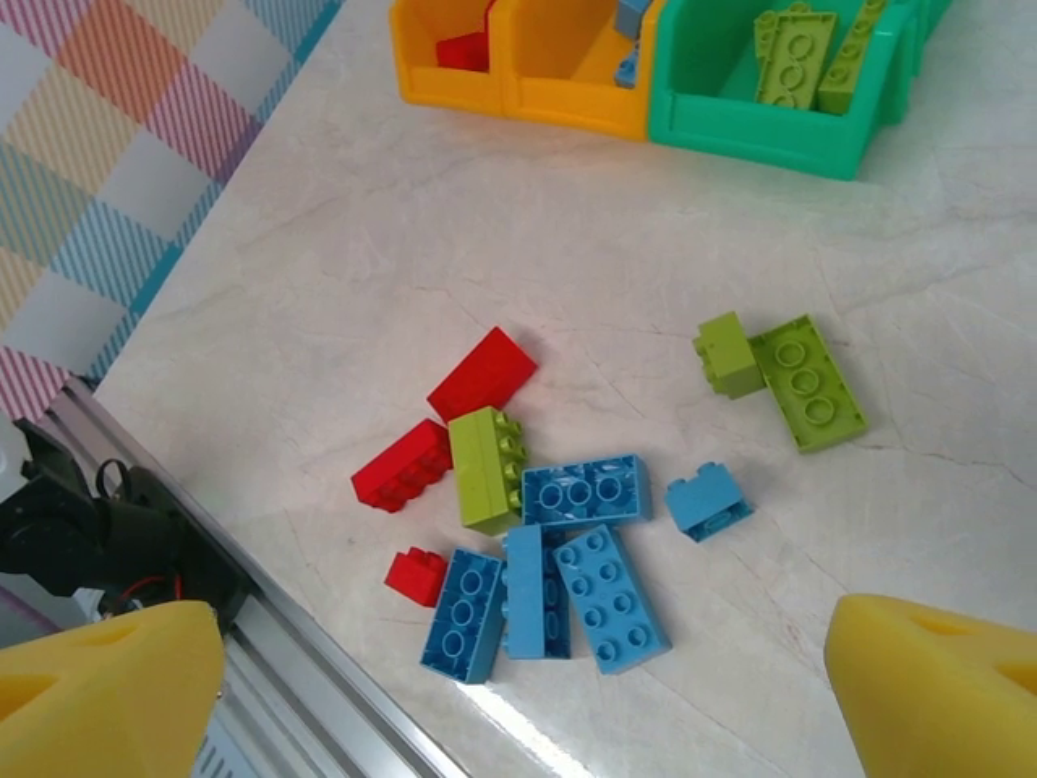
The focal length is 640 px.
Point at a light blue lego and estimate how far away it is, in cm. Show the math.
Pixel: (707, 503)
Edges: (675, 519), (736, 483)
Size in the image = √((736 - 675)² + (519 - 483)²) = 71 px
Real size ≈ 3.2 cm
Distance = focal length · real size / size in the image = 640 · 3.2 / 71 = 28.8 cm
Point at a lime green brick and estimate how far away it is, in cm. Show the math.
Pixel: (488, 449)
Edges: (455, 476), (522, 466)
Size in the image = √((522 - 455)² + (476 - 466)²) = 68 px
Real size ≈ 3.8 cm
Distance = focal length · real size / size in the image = 640 · 3.8 / 68 = 35.8 cm
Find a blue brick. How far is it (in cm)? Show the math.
Pixel: (610, 600)
Edges: (579, 537), (638, 663)
Size in the image = √((638 - 579)² + (663 - 537)²) = 139 px
Real size ≈ 6.4 cm
Distance = focal length · real size / size in the image = 640 · 6.4 / 139 = 29.5 cm
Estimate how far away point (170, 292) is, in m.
0.65
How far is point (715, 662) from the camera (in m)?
0.29
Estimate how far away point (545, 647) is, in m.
0.30
